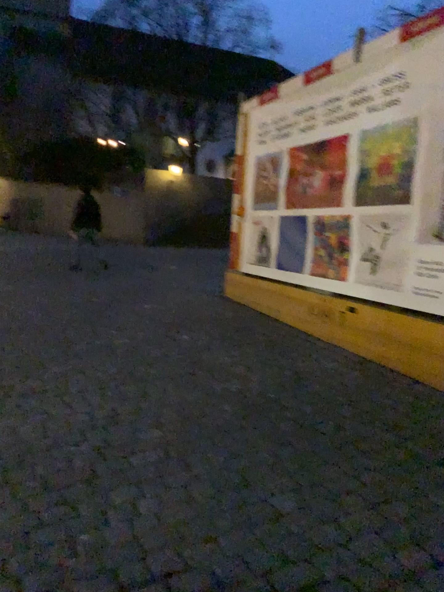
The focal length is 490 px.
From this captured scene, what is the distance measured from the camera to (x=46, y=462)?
8.05 ft

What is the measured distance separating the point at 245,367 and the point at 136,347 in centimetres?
108

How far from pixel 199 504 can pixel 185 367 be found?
69.8 inches

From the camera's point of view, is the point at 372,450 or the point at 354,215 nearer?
the point at 372,450

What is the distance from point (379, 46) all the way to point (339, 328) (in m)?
2.37

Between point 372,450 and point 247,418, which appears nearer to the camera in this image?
point 372,450

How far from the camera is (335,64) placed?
15.1ft

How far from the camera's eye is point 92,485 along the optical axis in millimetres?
2260

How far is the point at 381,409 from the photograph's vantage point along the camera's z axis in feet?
10.1

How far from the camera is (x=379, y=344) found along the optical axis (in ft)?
13.0

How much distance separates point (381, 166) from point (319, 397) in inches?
77.6

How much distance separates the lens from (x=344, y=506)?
214 cm

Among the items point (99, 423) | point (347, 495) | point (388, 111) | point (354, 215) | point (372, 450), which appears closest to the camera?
point (347, 495)

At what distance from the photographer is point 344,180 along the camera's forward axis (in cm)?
440

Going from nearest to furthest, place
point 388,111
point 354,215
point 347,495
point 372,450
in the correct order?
point 347,495, point 372,450, point 388,111, point 354,215

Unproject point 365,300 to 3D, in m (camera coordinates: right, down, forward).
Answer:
(1.22, 0.09, 4.16)

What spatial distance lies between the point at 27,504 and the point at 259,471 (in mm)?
1057

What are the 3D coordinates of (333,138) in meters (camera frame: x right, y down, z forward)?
(1.05, -1.41, 4.59)

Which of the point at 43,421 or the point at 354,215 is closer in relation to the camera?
the point at 43,421

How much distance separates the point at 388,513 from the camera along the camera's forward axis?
6.86 ft

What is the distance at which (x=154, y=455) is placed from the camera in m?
2.53

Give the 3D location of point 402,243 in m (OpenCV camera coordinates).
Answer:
(1.38, -0.36, 3.74)

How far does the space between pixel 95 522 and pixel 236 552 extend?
1.95 feet
